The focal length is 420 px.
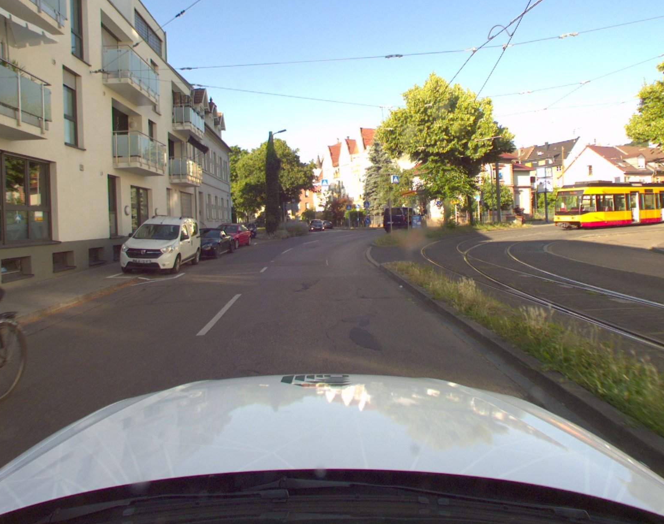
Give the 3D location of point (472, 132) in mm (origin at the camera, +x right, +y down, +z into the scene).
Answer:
(10094, -9335, 29993)

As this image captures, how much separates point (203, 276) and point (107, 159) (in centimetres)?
663

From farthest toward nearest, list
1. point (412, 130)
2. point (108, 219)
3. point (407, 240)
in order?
point (412, 130) > point (407, 240) > point (108, 219)

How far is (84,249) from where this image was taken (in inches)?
522

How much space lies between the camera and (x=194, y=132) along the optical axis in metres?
23.2

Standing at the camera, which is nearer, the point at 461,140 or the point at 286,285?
the point at 286,285

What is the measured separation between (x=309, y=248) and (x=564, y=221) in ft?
63.6

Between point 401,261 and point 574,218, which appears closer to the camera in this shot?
point 401,261

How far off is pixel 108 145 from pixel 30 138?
5.99 meters

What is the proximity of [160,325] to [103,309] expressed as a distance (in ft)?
8.78

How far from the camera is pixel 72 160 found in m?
12.5

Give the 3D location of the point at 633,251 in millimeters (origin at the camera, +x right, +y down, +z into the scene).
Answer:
(10089, -399, 14696)

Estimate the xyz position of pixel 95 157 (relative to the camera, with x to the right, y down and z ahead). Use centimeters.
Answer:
(-847, -366, 1399)

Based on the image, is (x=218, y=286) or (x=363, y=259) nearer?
(x=218, y=286)

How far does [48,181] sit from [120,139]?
4130mm

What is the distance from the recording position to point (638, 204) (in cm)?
3281

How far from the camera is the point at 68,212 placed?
487 inches

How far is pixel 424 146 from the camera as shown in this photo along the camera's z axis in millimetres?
29892

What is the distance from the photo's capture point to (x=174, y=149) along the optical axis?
953 inches

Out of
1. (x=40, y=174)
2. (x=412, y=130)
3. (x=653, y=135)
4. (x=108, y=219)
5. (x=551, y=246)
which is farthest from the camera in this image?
(x=653, y=135)

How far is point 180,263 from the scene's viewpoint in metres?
13.1

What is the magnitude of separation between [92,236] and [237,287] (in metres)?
7.11

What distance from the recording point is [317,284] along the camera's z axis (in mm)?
10252
